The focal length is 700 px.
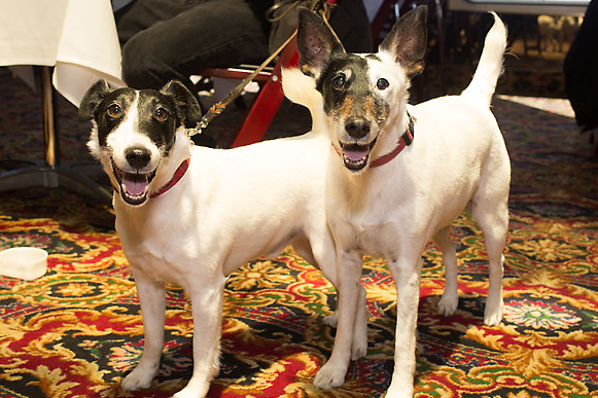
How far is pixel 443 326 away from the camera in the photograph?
219 centimetres

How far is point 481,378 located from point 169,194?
3.15ft

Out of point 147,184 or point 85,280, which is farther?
point 85,280

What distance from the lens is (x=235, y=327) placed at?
2145mm

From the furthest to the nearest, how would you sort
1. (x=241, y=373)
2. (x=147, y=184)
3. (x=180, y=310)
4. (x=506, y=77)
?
(x=506, y=77) → (x=180, y=310) → (x=241, y=373) → (x=147, y=184)

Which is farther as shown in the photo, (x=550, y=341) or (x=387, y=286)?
(x=387, y=286)

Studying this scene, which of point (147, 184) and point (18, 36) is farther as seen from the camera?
point (18, 36)

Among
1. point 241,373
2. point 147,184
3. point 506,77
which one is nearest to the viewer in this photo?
point 147,184

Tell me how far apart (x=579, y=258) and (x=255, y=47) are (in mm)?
1516

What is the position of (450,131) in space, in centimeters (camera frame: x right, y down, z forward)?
(39, -17, 181)

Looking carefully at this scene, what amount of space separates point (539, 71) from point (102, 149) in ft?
19.0

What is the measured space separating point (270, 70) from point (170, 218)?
99 centimetres

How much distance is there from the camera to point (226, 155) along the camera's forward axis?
1786 mm

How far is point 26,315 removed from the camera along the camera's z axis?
7.18 feet

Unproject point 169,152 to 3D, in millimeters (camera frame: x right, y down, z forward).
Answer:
(-285, -102, 1546)

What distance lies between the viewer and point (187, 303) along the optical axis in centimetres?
230

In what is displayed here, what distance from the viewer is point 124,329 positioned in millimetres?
2117

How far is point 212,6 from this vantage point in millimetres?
2473

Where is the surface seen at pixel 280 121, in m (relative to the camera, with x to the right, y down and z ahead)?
(-0.14, -0.58, 5.30)

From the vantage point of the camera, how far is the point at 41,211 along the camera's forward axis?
10.4 feet

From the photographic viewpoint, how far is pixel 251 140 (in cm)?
235

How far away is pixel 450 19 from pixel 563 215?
3.92 m

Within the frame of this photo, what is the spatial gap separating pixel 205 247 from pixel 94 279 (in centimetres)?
100
